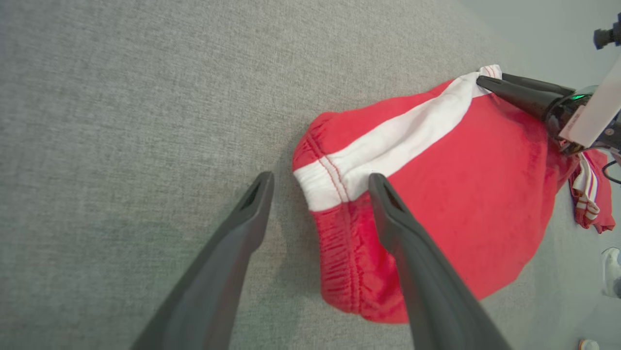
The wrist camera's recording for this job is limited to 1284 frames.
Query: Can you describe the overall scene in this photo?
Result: A piece of red fabric with a white stripe lies on a grey, textured surface, with dark gripper fingers in the foreground near one end of it. Another dark gripper reaches in from the right and holds the far end of the fabric. A smaller bit of red-and-white material is visible at the right edge.
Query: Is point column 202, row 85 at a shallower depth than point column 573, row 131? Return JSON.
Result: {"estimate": true}
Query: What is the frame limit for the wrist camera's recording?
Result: The recording is limited to 1284 frames.
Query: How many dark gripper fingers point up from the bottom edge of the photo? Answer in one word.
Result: Two
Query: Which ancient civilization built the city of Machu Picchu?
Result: Machu Picchu was built by the Inca civilization.
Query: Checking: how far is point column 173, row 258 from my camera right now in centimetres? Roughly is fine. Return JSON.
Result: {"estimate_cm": 10}
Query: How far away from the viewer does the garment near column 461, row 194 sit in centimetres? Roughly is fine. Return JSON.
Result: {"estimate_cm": 17}
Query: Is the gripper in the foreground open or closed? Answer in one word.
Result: Open
